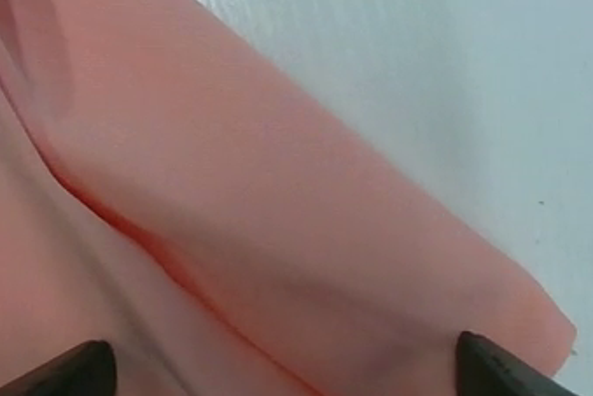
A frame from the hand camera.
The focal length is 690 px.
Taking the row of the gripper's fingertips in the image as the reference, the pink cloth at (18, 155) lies above it.
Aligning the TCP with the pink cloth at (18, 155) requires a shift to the left.
